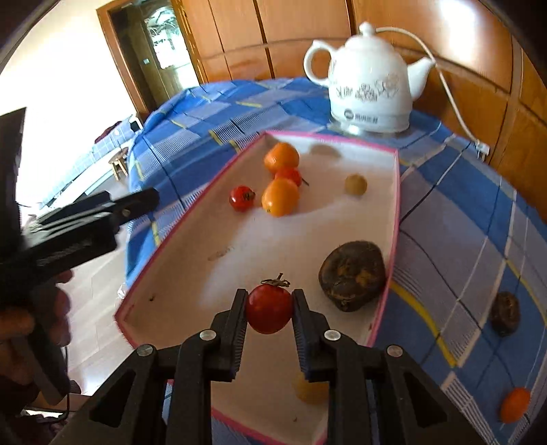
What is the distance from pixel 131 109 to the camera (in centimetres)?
176.5

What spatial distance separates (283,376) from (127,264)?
0.24 m

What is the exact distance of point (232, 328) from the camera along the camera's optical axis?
82 mm

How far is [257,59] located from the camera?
0.61 meters

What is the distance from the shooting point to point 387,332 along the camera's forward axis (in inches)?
4.96

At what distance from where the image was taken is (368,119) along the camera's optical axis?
0.26 m

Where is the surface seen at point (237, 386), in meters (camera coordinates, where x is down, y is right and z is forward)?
(0.106, -0.023, 0.124)

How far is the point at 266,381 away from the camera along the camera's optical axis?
0.12 metres

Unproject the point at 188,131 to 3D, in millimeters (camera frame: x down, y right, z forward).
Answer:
(-265, -199, 444)

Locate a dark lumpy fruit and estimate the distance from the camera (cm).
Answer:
(352, 274), 13.2 cm

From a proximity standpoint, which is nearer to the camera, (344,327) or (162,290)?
(344,327)

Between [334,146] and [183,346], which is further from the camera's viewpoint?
[334,146]

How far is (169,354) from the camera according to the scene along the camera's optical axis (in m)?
0.07

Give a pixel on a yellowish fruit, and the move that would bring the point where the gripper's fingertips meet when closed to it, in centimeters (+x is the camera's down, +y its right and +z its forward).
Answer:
(309,389), offset (5.2, 2.3, -2.9)

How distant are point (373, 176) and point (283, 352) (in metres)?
0.21

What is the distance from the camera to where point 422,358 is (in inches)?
4.23

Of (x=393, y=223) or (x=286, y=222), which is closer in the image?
(x=393, y=223)

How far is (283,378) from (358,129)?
0.35m

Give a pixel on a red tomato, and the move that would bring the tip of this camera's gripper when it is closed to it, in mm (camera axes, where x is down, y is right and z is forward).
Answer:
[269, 313], offset (1, -1, -28)

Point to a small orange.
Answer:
(515, 403)

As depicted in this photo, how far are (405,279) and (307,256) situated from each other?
0.09 m
